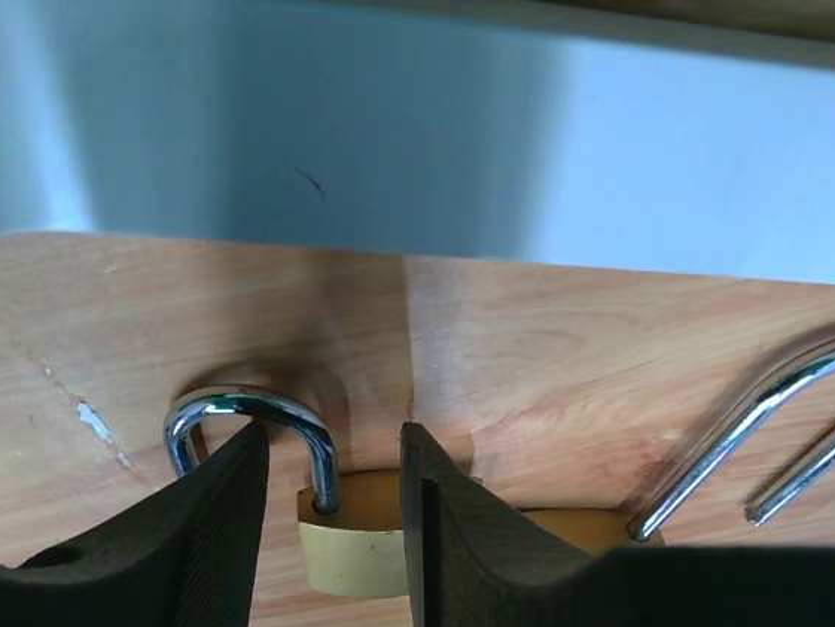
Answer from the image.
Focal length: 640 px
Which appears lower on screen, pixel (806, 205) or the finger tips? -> the finger tips
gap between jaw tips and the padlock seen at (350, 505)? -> 23 mm
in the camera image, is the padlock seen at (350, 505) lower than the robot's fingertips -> yes
